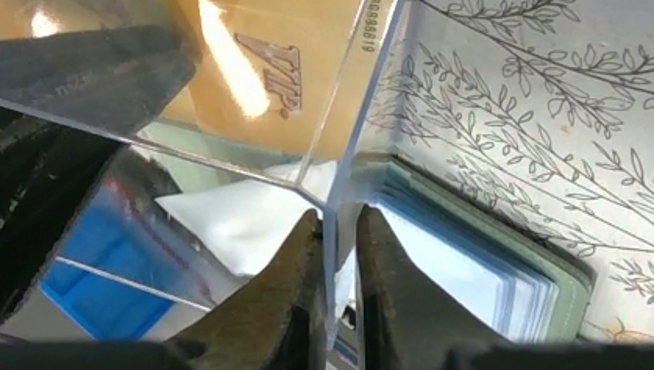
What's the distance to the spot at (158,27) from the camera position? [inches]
~6.4 inches

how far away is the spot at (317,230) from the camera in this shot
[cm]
~12.7 centimetres

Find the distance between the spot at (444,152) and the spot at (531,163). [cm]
~3.0 centimetres

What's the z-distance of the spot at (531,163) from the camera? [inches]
~6.2 inches

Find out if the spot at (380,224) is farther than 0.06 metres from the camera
yes

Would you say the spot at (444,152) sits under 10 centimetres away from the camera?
no

